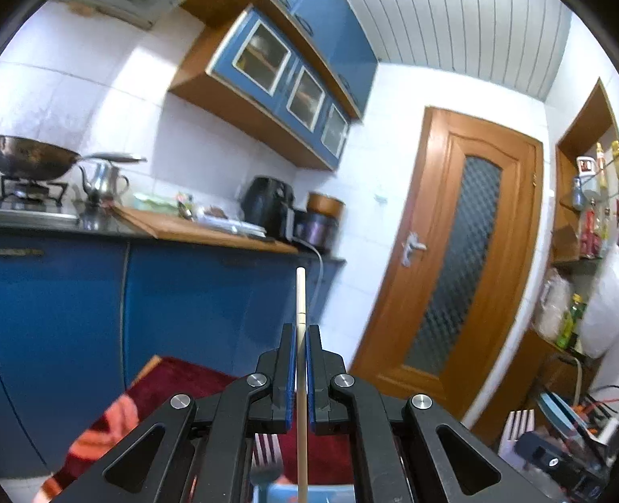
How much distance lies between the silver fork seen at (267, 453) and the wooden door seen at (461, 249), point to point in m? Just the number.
1.372

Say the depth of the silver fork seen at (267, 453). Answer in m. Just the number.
0.128

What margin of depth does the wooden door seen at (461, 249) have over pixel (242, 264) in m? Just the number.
0.399

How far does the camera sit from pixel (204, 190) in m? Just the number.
1.115

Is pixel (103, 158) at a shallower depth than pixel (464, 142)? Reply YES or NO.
YES.

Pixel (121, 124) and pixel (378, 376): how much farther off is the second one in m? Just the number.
0.637

